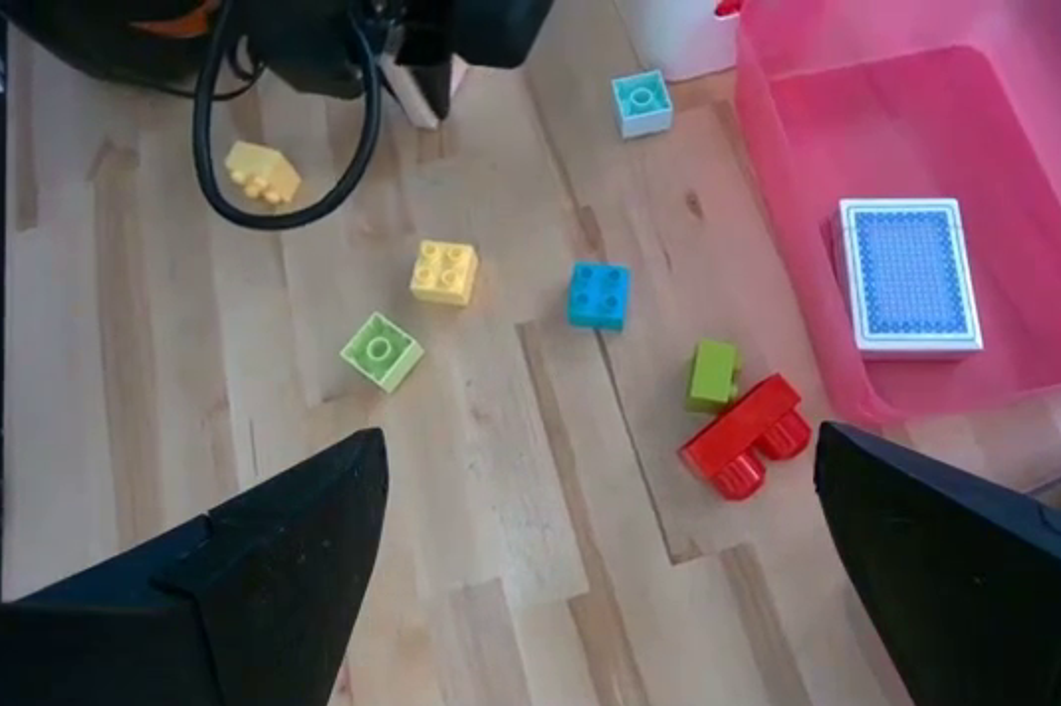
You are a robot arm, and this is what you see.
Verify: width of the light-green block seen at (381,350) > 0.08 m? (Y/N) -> N
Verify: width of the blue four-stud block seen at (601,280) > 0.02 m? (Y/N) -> Y
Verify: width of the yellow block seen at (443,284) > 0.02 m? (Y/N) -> Y
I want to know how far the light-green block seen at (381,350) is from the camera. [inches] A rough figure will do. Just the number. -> 15
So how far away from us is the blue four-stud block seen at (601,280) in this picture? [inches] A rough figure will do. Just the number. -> 14
